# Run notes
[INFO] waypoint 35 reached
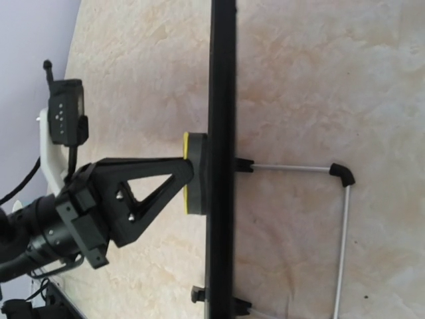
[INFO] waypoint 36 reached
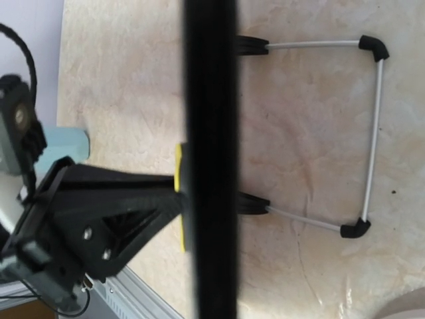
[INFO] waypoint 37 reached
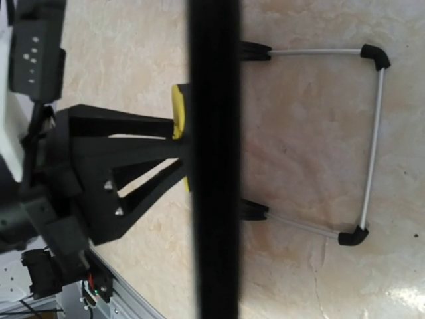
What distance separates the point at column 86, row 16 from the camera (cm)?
56.2cm
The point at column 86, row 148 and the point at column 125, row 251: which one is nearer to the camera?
The point at column 86, row 148
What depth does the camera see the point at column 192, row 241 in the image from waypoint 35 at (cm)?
40.9cm
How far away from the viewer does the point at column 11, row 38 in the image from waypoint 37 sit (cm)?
13.3cm
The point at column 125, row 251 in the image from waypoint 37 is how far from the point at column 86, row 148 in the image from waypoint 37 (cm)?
40.5cm
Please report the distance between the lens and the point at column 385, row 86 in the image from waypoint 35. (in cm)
26.7cm
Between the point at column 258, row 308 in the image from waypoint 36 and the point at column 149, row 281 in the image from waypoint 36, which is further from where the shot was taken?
The point at column 149, row 281 in the image from waypoint 36
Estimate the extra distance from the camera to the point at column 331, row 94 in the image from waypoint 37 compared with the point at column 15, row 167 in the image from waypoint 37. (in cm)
10.6cm
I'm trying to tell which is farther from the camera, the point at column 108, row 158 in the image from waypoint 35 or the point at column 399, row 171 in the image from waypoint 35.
The point at column 108, row 158 in the image from waypoint 35
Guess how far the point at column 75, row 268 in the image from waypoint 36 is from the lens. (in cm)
20.3cm
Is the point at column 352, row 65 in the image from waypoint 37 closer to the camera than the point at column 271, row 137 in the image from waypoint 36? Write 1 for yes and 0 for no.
1
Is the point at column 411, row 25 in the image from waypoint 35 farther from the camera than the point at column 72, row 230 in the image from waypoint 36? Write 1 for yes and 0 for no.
1
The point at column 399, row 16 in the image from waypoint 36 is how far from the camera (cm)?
21.8cm
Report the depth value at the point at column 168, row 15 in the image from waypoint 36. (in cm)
40.5cm
